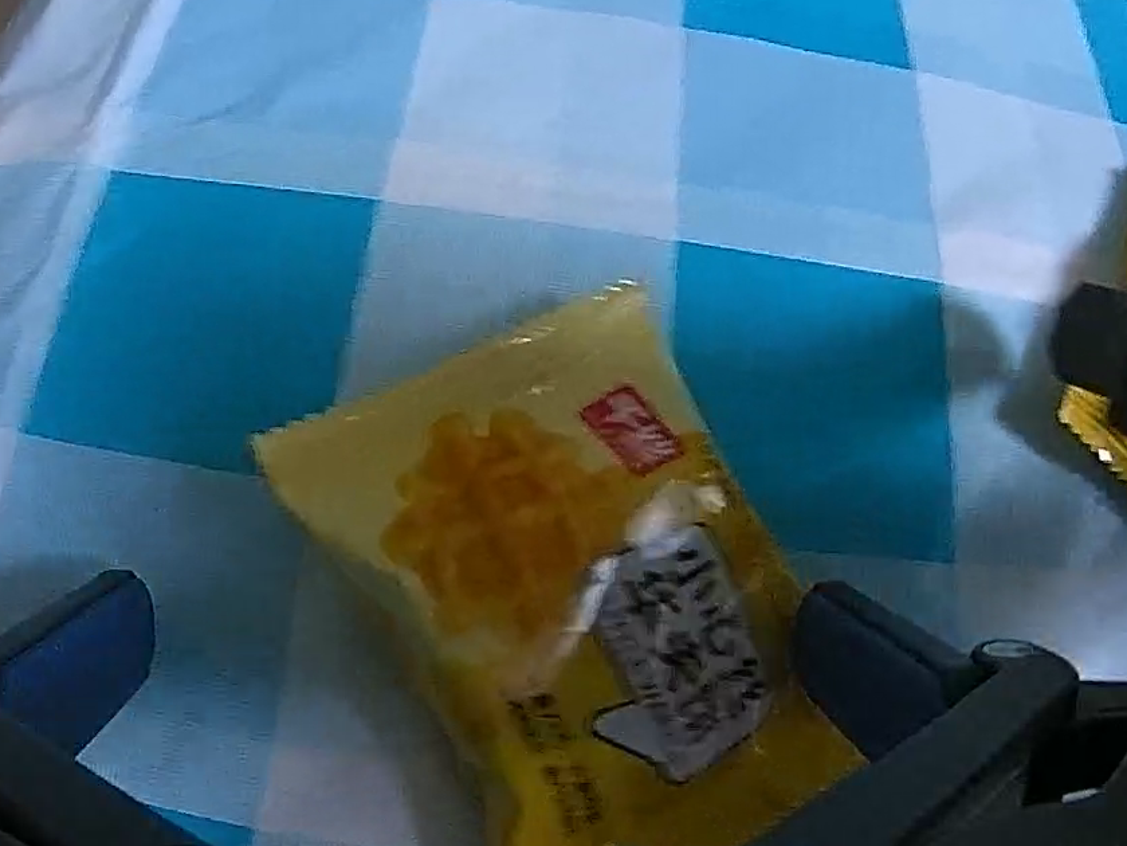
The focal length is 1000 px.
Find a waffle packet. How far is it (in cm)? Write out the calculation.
Location: (584, 592)
Edges: (419, 684), (749, 508)
Size in the image = sqrt((749 - 419)^2 + (684 - 508)^2) = 374 px
True size ≈ 5.7 cm
Depth = focal length * true size / size in the image = 1000 * 5.7 / 374 = 15.2 cm
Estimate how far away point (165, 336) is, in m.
0.170
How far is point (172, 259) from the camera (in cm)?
17.6
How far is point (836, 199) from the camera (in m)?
0.187
